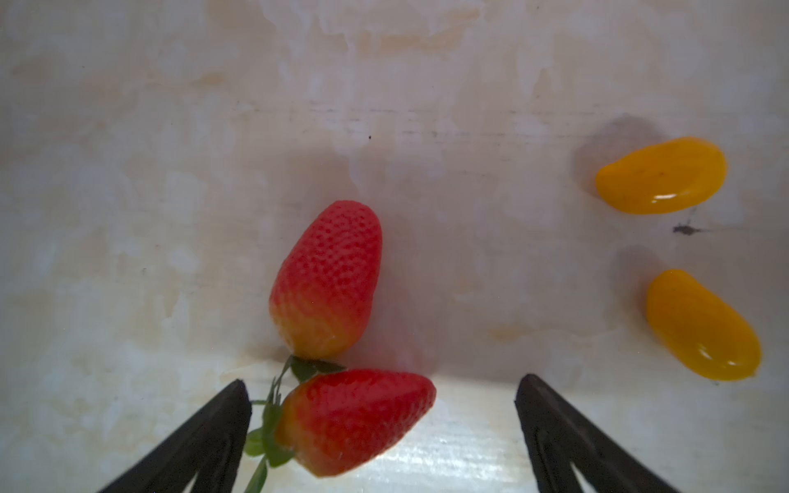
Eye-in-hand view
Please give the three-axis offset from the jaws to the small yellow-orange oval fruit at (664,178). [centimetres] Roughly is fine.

10 centimetres right, then 6 centimetres up, then 4 centimetres forward

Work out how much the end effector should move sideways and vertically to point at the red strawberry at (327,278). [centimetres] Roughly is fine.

2 centimetres left, then 3 centimetres up

